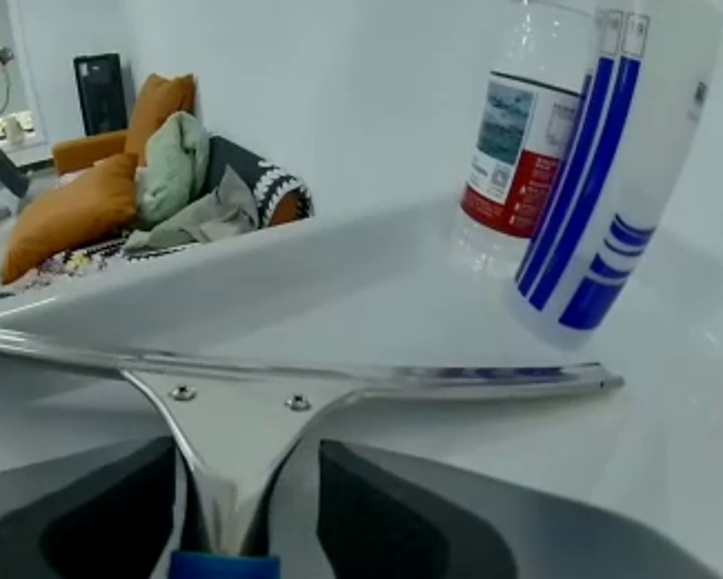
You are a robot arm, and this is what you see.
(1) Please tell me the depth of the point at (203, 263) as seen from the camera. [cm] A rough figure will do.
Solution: 16
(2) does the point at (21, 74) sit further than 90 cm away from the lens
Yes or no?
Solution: Yes
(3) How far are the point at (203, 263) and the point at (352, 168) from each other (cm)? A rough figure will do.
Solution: 47
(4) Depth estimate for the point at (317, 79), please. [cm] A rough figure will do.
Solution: 57
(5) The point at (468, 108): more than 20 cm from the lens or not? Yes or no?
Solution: Yes
